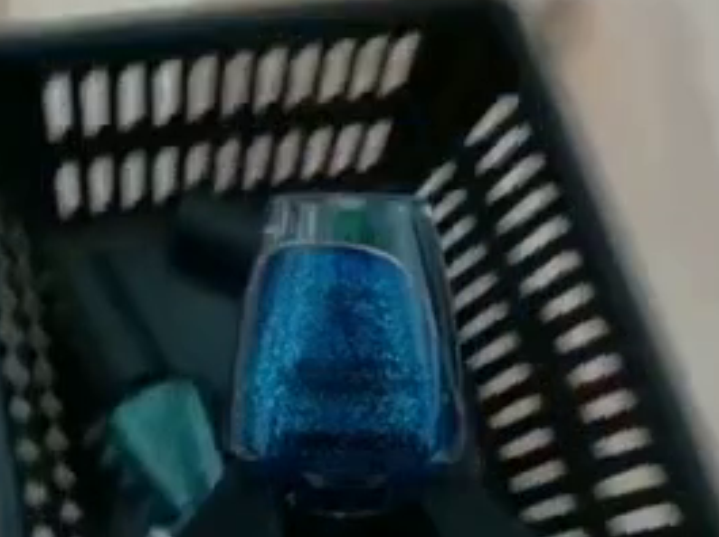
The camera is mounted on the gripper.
Question: how wide would u say the blue glitter nail polish bottle is
[a] 5 centimeters
[b] 10 centimeters
[c] 1 centimeter
[d] 2 centimeters
Answer: [d]

Question: I'm curious how long the blue glitter nail polish bottle is.
[a] 12 centimeters
[b] 6 centimeters
[c] 3 centimeters
Answer: [c]

Question: Need the closer of the blue glitter nail polish bottle and the black slotted basket to the camera.
[a] the blue glitter nail polish bottle
[b] the black slotted basket
Answer: [a]

Question: Estimate the real-world distance between the blue glitter nail polish bottle at (337, 353) and the black slotted basket at (1, 332).
[a] 7 centimeters
[b] 11 centimeters
Answer: [a]

